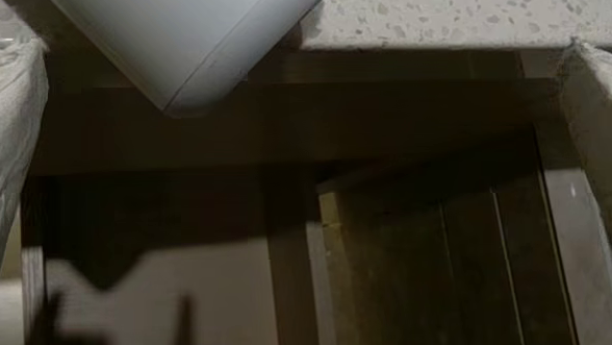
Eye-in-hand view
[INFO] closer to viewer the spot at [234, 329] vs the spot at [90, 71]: spot at [90, 71]
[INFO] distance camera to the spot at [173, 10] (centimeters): 12.2
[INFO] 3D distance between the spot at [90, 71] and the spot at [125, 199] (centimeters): 59.5
